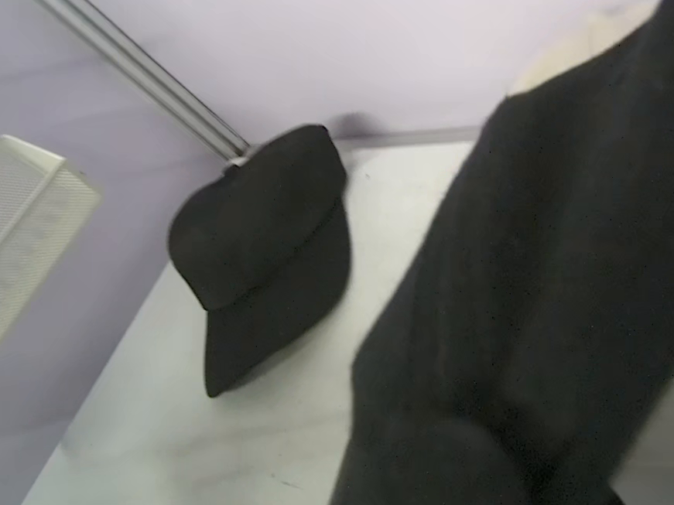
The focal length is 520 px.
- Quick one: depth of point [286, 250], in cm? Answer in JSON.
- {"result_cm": 47.8}
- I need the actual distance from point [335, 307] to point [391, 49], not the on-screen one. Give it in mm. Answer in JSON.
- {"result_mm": 207}
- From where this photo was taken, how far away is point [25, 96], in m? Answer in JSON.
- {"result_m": 0.624}
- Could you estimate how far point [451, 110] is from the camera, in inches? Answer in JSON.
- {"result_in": 17.8}
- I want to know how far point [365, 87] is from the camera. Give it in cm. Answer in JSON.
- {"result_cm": 49.0}
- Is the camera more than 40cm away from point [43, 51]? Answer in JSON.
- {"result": true}
